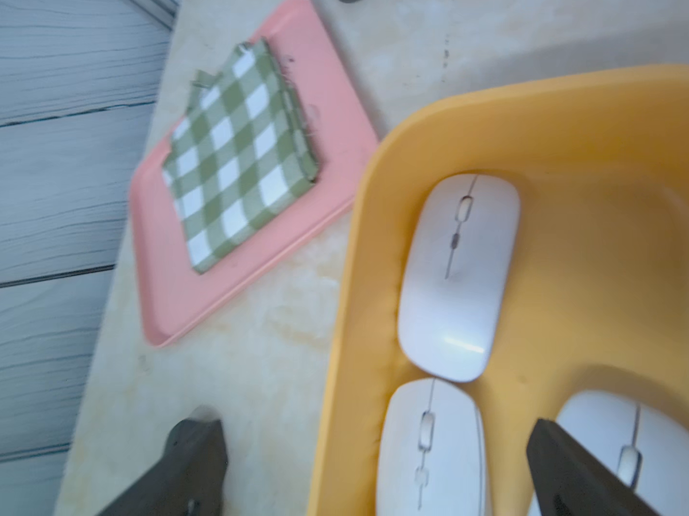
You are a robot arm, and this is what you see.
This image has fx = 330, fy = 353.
Ignoring left-right and up-down, how far ahead of the fingers along the gripper's pointing direction is the yellow box at (678, 291)? Answer in a sentence.

The remaining forward travel before the fingers are even with the yellow box at (678, 291) is 5.9 centimetres.

the move, not forward, that aims the claw at the yellow box at (678, 291)? Answer in a sentence.

The sideways and vertical offset from the gripper's axis to the yellow box at (678, 291) is 13.2 centimetres to the right and 0.4 centimetres up.

For a student exercise: find the displacement, in the gripper frame, from the fingertips to the white mouse at (468, 220). Answer in a sentence.

In the end effector's own frame, reaching the white mouse at (468, 220) takes a move of 4.6 centimetres to the right, 1.9 centimetres up and 9.8 centimetres forward.

